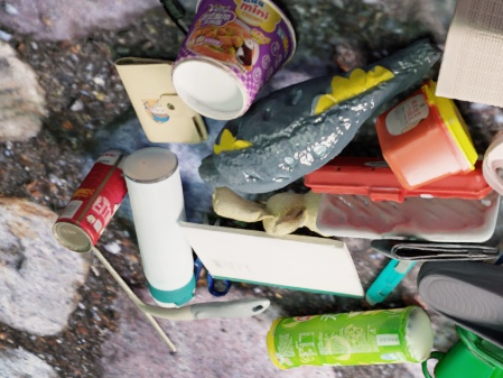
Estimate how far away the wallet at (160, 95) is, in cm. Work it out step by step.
Opposite edges: (142, 57), (180, 143)
Physical span ≈ 10.7 cm
Span in pixels = √((180 − 142)² + (143 − 57)²) = 94 px
Focal length ≈ 1030 px
Distance = focal length × physical span / span in pixels = 1030 × 10.7 / 94 = 117.2 cm
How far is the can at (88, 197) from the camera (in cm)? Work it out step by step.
Opposite edges: (124, 153), (66, 248)
Physical span ≈ 13.4 cm
Span in pixels = √((124 − 66)² + (248 − 153)²) = 111 px
Distance = focal length × physical span / span in pixels = 1030 × 13.4 / 111 = 124.3 cm
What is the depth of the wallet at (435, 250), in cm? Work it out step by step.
Opposite edges: (371, 248), (499, 254)
Physical span ≈ 13.9 cm
Span in pixels = √((499 − 371)² + (254 − 248)²) = 128 px
Distance = focal length × physical span / span in pixels = 1030 × 13.9 / 128 = 111.9 cm
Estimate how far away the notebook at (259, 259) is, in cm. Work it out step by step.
Opposite edges: (191, 247), (356, 270)
Physical span ≈ 20.7 cm
Span in pixels = √((356 − 191)² + (270 − 247)²) = 167 px
Distance = focal length × physical span / span in pixels = 1030 × 20.7 / 167 = 127.7 cm
